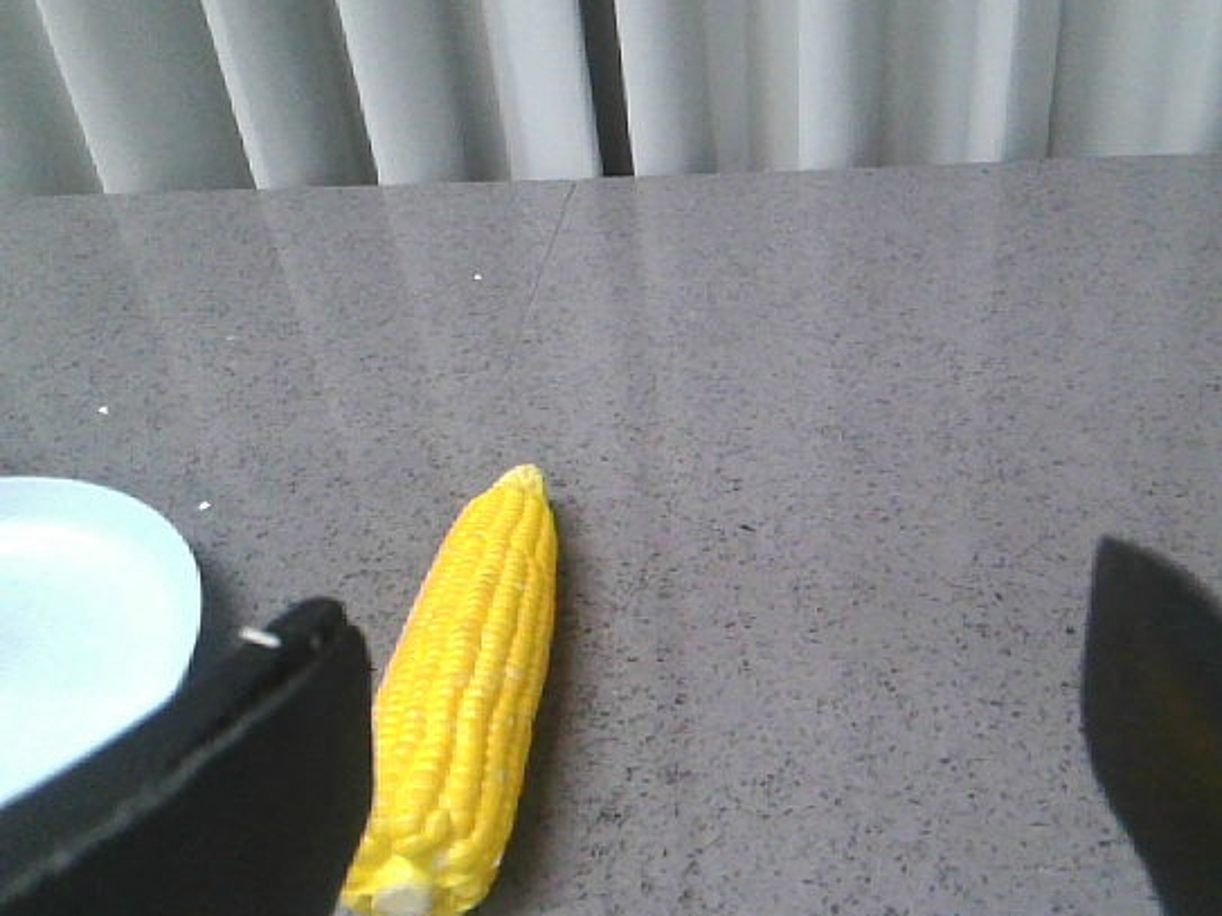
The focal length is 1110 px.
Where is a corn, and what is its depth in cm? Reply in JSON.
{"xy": [457, 696], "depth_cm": 31.5}
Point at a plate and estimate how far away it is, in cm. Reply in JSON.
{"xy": [97, 570], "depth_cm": 43.0}
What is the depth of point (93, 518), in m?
0.440
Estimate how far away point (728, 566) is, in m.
0.424
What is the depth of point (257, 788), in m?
0.091
